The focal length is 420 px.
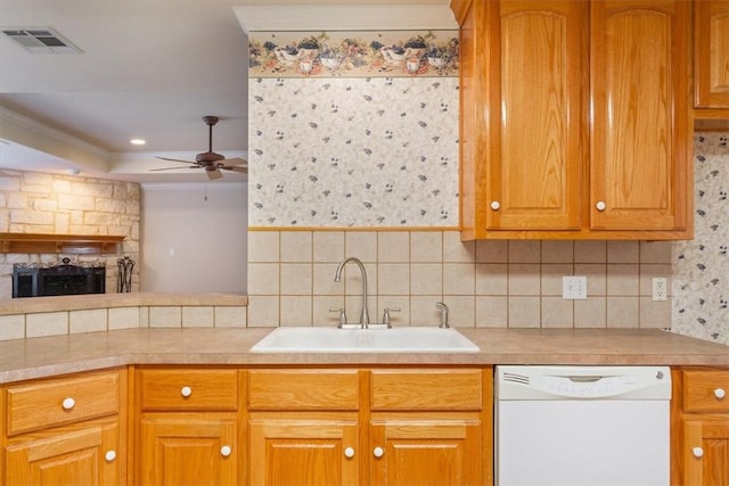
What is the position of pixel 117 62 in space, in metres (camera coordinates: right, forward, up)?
(-1.40, 2.37, 1.03)

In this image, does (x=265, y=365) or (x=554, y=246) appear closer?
(x=265, y=365)

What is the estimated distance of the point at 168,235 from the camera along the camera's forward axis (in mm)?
6406

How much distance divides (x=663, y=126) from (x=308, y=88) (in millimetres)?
1541

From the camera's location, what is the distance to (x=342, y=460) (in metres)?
1.44

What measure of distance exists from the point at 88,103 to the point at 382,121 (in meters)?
3.16

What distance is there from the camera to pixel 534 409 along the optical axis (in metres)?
1.41

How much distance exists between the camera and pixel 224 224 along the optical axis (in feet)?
21.4

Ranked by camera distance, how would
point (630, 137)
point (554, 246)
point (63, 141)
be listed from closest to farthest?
point (630, 137) < point (554, 246) < point (63, 141)

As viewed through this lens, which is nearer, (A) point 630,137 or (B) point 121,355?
(B) point 121,355

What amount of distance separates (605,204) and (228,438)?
168cm

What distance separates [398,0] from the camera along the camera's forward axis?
191 cm

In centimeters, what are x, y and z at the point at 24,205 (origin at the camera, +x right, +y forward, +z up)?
(-417, 512, 46)

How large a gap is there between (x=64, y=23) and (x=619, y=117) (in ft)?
8.40

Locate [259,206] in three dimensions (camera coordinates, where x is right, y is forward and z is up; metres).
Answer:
(-0.51, 2.02, 0.18)

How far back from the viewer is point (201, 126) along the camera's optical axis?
4.52 metres

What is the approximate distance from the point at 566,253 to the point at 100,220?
5.90 meters

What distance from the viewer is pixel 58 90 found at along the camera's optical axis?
274 cm

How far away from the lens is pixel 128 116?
163 inches

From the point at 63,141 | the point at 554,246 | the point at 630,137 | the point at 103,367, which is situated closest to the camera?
the point at 103,367

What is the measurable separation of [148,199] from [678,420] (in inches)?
264

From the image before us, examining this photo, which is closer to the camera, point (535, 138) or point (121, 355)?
point (121, 355)

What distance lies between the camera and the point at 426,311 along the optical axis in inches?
79.2
